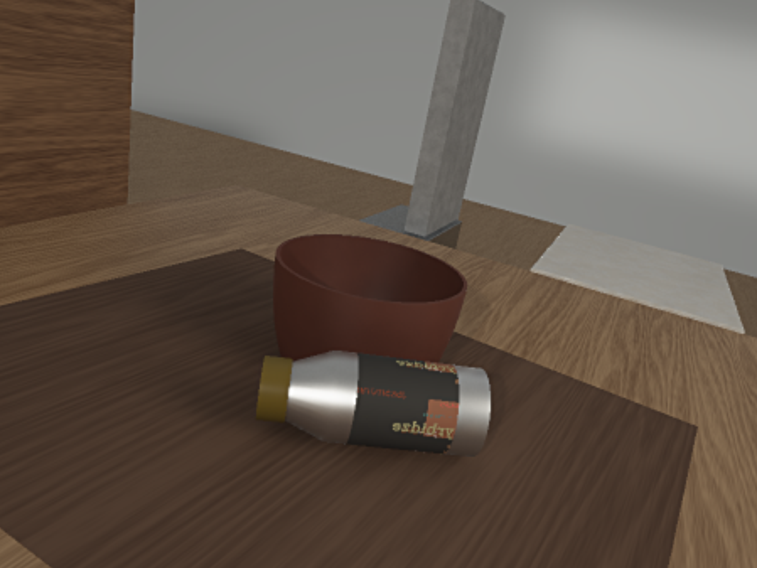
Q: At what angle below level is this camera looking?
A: About 20°.
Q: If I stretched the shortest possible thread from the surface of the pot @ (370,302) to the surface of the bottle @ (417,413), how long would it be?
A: About 1.1 cm.
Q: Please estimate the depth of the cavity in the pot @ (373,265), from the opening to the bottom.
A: About 5.9 cm.
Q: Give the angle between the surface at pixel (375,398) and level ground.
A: About 57°.
